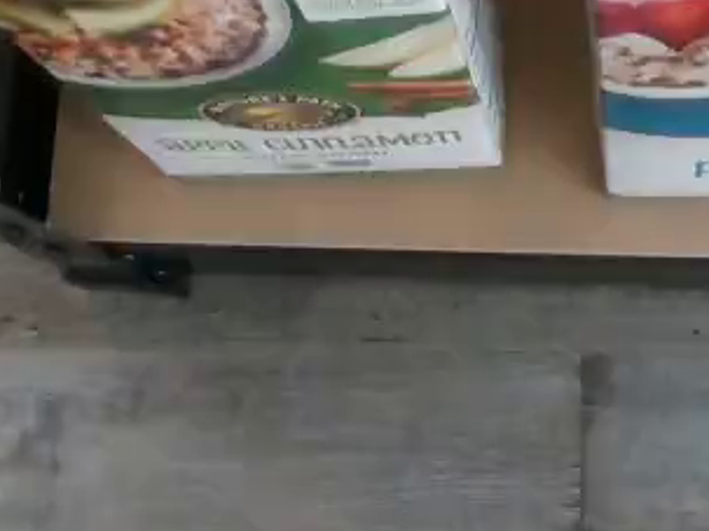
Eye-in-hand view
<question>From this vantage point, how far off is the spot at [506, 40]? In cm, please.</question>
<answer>The depth is 52.2 centimetres.</answer>
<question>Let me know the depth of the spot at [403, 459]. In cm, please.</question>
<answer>Close to 58.4 centimetres.</answer>
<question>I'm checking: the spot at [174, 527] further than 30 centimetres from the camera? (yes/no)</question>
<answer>yes</answer>
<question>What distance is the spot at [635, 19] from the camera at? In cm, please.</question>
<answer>Somewhere near 35.4 centimetres.</answer>
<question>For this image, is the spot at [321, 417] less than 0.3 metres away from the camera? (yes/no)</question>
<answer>no</answer>
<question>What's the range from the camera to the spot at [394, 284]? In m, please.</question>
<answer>0.597 metres from the camera.</answer>
